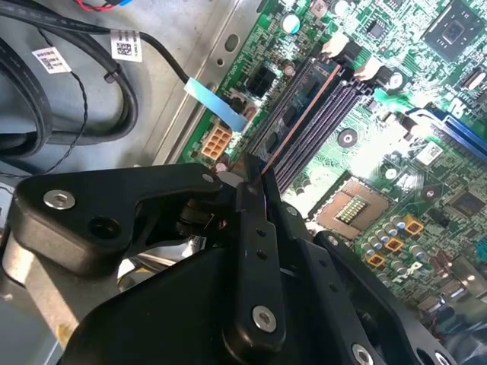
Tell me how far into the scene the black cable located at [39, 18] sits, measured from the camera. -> Roughly 12.9 centimetres.
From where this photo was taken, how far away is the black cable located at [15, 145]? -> Roughly 16.7 centimetres.
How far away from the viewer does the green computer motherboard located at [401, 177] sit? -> Roughly 19.5 centimetres.
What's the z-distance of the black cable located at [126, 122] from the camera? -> Roughly 18.1 centimetres.
